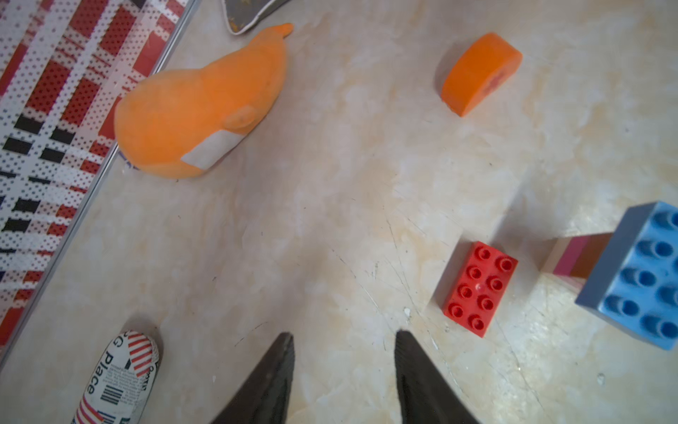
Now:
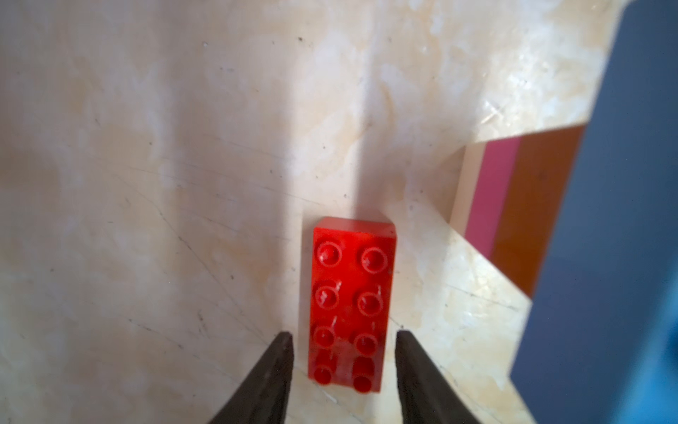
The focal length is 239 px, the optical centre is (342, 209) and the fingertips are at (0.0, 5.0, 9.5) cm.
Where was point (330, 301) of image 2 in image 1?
[476, 276]
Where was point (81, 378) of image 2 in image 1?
[281, 271]
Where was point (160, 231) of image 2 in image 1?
[377, 213]
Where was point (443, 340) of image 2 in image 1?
[518, 335]
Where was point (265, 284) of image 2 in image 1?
[424, 262]
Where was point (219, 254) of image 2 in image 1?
[405, 237]
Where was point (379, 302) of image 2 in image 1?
[502, 286]
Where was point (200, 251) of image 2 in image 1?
[395, 232]
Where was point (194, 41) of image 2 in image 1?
[439, 145]
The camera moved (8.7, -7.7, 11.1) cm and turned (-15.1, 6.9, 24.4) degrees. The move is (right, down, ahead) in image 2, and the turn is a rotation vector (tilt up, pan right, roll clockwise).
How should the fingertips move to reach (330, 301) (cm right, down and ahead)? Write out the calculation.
Same point in image 1: (476, 276)
Lens distortion: small
Corrected for the turn = (476, 276) rotated by (15.1, -6.9, -24.4) degrees = (442, 160)
Shift in y = 160 - 301 = -141 px
Pixels from centre = 160 - 209 = -49 px
Depth = (focal length * move down - pixels from centre * move ahead) / shift = (239 * (-7.7) - (-49) * 11.1) / (-141) = (-1840.3 - (-543.9)) / (-141) = -1296.4 / (-141) = 9.2 cm
Right of the camera ≈ -0.5 cm
Down from the camera ≈ 3.3 cm
Offset = (right, down, depth) - fingertips = (-0.5, 3.3, 9.2) - (0.0, 5.0, 9.5) = (-0.5, -1.7, -0.3) cm
Between the fingers? maybe
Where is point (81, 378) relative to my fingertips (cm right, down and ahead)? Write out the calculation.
Same point in image 1: (281, 271)
Lens distortion: small
Corrected for the turn = (281, 271) rotated by (15.1, -6.9, -24.4) degrees = (272, 235)
Shift in x = 272 - 81 = 191 px
Pixels from centre = 272 - 342 = -70 px
Depth = (focal length * move right - pixels from centre * move ahead) / shift = (239 * 8.7 - (-70) * 11.1) / 191 = (2079.3 - (-777)) / 191 = 2856.3 / 191 = 15.0 cm
Right of the camera ≈ -16.5 cm
Down from the camera ≈ 10.0 cm
Offset = (right, down, depth) - fingertips = (-16.5, 10.0, 15.0) - (0.0, 5.0, 9.5) = (-16.5, 5.0, 5.5) cm
Between the fingers? no
